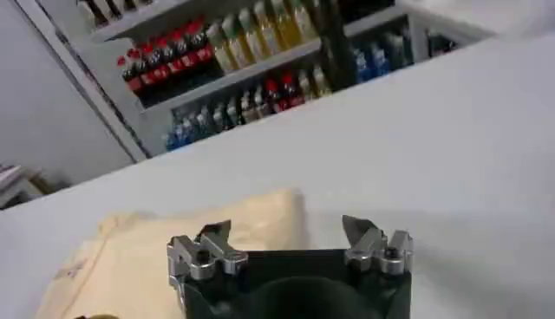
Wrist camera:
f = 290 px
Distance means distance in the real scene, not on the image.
Input: What distance is there between the spot at pixel (307, 179) and the spot at pixel (60, 240)? Answer in a sentence.
Output: Measured in 3D, the distance from the spot at pixel (307, 179) to the spot at pixel (60, 240) is 16.5 inches.
Input: From the camera, how far is the spot at pixel (307, 179)? Answer in a sentence.
Output: The camera sees the spot at pixel (307, 179) at a depth of 13.6 inches.
Input: camera distance: the spot at pixel (518, 217) less than the spot at pixel (179, 113)? Yes or no?
Output: yes
Input: Is the spot at pixel (150, 299) more in the foreground than the spot at pixel (262, 172)? Yes or no?
Output: yes
